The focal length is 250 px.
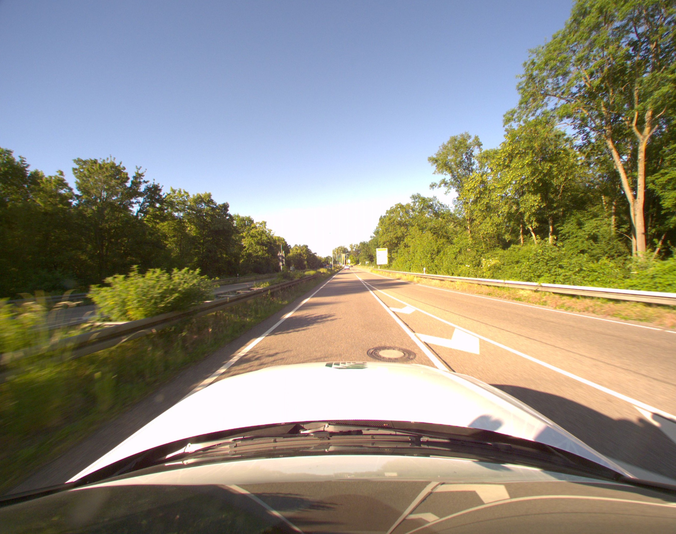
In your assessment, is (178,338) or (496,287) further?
(496,287)

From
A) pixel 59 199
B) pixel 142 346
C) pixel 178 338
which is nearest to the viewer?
pixel 142 346

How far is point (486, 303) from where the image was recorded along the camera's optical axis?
1023 cm

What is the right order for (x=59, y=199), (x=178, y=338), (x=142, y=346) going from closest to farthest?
(x=142, y=346) < (x=178, y=338) < (x=59, y=199)

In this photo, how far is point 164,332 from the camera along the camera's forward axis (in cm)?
493

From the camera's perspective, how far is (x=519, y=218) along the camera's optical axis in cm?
3990

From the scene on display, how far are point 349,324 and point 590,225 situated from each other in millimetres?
35141

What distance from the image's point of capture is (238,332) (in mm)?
6209

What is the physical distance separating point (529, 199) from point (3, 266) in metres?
48.6

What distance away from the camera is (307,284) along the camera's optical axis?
61.1 ft

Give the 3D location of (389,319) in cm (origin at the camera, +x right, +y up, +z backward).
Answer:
(137, -154, -739)

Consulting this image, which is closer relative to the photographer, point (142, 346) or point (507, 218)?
point (142, 346)

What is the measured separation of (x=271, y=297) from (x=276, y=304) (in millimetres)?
1089

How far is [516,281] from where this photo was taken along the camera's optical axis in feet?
43.2

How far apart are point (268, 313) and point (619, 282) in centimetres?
1445

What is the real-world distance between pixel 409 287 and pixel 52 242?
36.9 meters

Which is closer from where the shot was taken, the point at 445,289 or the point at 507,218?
the point at 445,289

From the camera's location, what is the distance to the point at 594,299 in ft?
27.2

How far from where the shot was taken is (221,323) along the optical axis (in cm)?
566

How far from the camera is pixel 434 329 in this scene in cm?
620

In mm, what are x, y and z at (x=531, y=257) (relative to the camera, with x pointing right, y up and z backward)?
(11186, 448, -14971)

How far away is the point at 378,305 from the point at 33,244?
31891 millimetres

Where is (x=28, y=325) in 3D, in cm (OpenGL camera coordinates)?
(-312, -59, -251)
